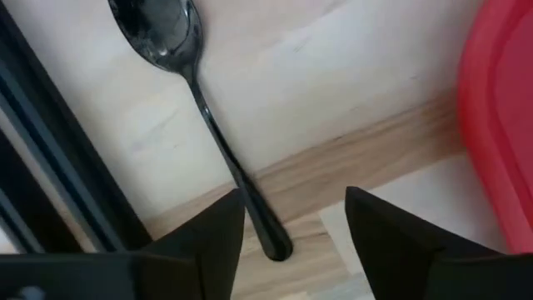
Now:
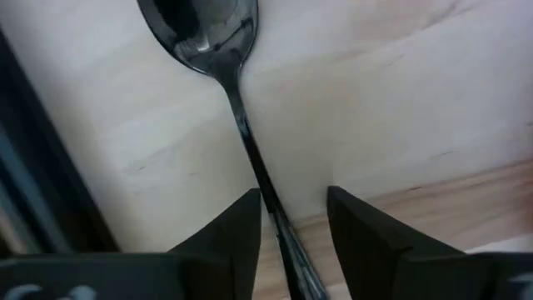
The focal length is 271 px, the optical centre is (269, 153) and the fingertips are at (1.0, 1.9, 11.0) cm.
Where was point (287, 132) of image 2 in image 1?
[238, 107]
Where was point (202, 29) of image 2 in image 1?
[160, 38]
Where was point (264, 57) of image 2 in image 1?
[213, 53]
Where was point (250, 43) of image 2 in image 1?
[199, 45]
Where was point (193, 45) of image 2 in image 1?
[157, 51]
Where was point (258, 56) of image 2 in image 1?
[209, 53]
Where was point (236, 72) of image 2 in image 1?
[193, 68]
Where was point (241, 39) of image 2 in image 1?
[191, 43]
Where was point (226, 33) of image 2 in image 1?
[178, 40]
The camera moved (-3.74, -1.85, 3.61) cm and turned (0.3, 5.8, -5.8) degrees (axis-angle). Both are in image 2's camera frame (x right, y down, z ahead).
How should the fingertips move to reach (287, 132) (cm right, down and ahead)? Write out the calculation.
In image 1: (238, 107)
Lens distortion: small
Corrected for the turn = (238, 107) rotated by (-0.3, -5.8, 5.8) degrees = (215, 103)
Parallax in x = 215 − 287 = -72 px
Pixels from centre = 215 − 269 = -54 px
Depth = (focal length × move right − pixels from centre × move ahead) ÷ parallax = (271 × (-3.74) − (-54) × 3.61) ÷ (-72) = (-1013.54 − (-194.94)) ÷ (-72) = -818.6 ÷ (-72) = 11.4 cm
Right of the camera = (x − centre x) × depth ÷ focal length = (287 − 269) × 11.4 ÷ 271 = 0.8 cm
Down from the camera = (y − centre y) × depth ÷ focal length = (132 − 153) × 11.4 ÷ 271 = -0.9 cm
From the fingertips = (right, down, depth) − fingertips = (0.8, -0.9, 11.4) − (1.0, 1.9, 11.0) = (-0.2, -2.8, 0.4) cm
Would the fingertips close on that exact spot? no
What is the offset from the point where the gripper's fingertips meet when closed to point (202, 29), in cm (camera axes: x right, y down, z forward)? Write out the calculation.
In image 1: (160, 38)
Lens distortion: small
Corrected for the turn = (160, 38) rotated by (-0.3, -5.8, 5.8) degrees = (140, 22)
Parallax in x = 140 − 202 = -62 px
Pixels from centre = 140 − 269 = -129 px
Depth = (focal length × move right − pixels from centre × move ahead) ÷ parallax = (271 × (-3.74) − (-129) × 3.61) ÷ (-62) = (-1013.54 − (-465.69)) ÷ (-62) = -547.85 ÷ (-62) = 8.8 cm
Right of the camera = (x − centre x) × depth ÷ focal length = (202 − 269) × 8.8 ÷ 271 = -2.2 cm
Down from the camera = (y − centre y) × depth ÷ focal length = (29 − 153) × 8.8 ÷ 271 = -4.0 cm
From the fingertips = (right, down, depth) − fingertips = (-2.2, -4.0, 8.8) − (1.0, 1.9, 11.0) = (-3.2, -5.9, -2.2) cm
Would the fingertips close on that exact spot? no
